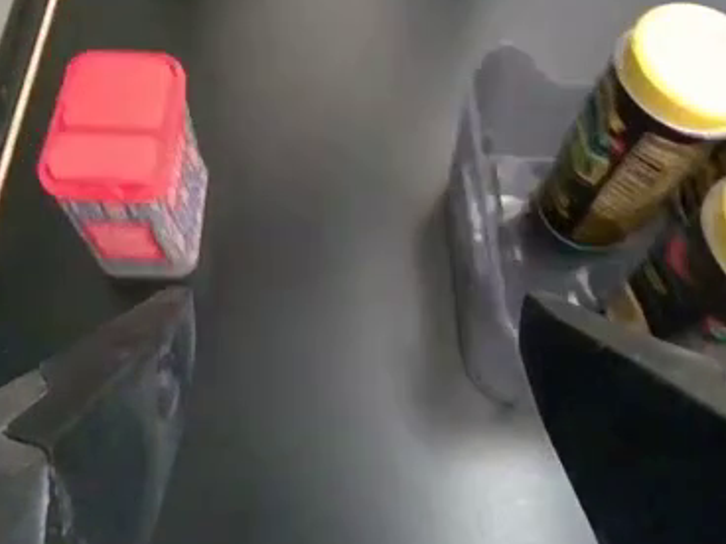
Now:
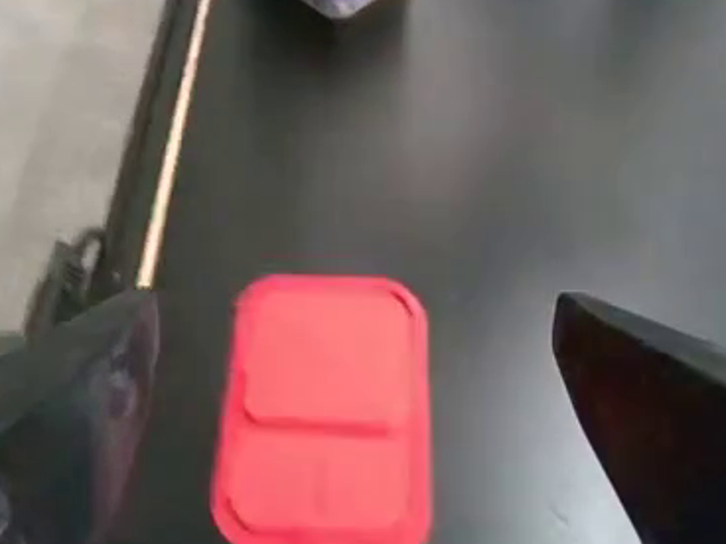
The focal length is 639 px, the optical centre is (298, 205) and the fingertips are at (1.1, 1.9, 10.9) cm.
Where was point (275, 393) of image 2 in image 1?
[83, 112]
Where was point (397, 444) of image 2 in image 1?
[154, 139]
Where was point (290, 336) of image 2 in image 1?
[97, 82]
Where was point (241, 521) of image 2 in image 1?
[52, 175]
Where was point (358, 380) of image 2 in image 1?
[135, 105]
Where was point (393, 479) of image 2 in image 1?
[148, 155]
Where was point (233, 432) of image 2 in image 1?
[54, 130]
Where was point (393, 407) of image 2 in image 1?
[154, 119]
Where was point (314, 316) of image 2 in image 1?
[114, 72]
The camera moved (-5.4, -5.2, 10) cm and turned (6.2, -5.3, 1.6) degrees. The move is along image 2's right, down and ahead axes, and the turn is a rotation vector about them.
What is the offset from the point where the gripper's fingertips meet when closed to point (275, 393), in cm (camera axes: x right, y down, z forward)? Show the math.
Same point in image 1: (83, 112)
Lens distortion: small
With the camera's turn undone = (83, 112) rotated by (-6.2, 5.3, -1.6) degrees = (147, 188)
Disparity in y = 188 - 393 = -205 px
Pixels from centre = 188 - 205 = -17 px
Depth = (focal length * move down - pixels from centre * move ahead) / disparity = (639 * (-5.2) - (-17) * 10) / (-205) = (-3322.8 - (-170)) / (-205) = -3152.8 / (-205) = 15.4 cm
Right of the camera = (x - centre x) * depth / focal length = (275 - 298) * 15.4 / 639 = -0.6 cm
Down from the camera = (y - centre y) * depth / focal length = (393 - 205) * 15.4 / 639 = 4.5 cm
From the fingertips = (right, down, depth) - fingertips = (-0.6, 4.5, 15.4) - (1.1, 1.9, 10.9) = (-1.7, 2.6, 4.5) cm
Between the fingers? no
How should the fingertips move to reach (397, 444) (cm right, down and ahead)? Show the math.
Same point in image 1: (154, 139)
Lens distortion: small
With the camera's turn undone = (154, 139) rotated by (-6.2, 5.3, -1.6) degrees = (215, 212)
Disparity in y = 212 - 444 = -232 px
Pixels from centre = 212 - 205 = 7 px
Depth = (focal length * move down - pixels from centre * move ahead) / disparity = (639 * (-5.2) - 7 * 10) / (-232) = (-3322.8 - 70) / (-232) = -3392.8 / (-232) = 14.6 cm
Right of the camera = (x - centre x) * depth / focal length = (397 - 298) * 14.6 / 639 = 2.3 cm
Down from the camera = (y - centre y) * depth / focal length = (444 - 205) * 14.6 / 639 = 5.5 cm
From the fingertips = (right, down, depth) - fingertips = (2.3, 5.5, 14.6) - (1.1, 1.9, 10.9) = (1.2, 3.6, 3.7) cm
Between the fingers? no
